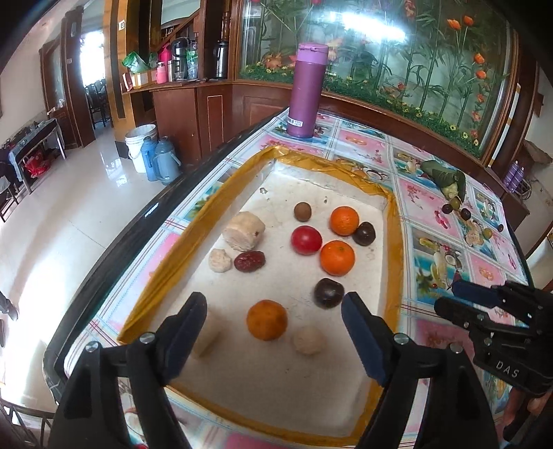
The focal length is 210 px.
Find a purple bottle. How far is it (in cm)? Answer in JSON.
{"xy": [311, 59], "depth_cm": 29.5}
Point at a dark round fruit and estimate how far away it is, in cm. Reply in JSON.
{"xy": [329, 292], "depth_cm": 17.2}
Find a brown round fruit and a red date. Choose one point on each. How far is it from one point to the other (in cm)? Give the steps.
Brown round fruit: at (268, 318), depth ~ 14.7 cm
Red date: at (250, 261), depth ~ 19.3 cm
Difference across the image ~ 4.1 cm
Depth difference = 19.3 - 14.7 = 4.6 cm
Total distance = sqrt(difference across the image**2 + depth difference**2) = sqrt(4.1**2 + 4.6**2) = 6.2 cm
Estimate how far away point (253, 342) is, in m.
0.158
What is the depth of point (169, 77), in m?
1.116
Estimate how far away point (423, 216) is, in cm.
29.5
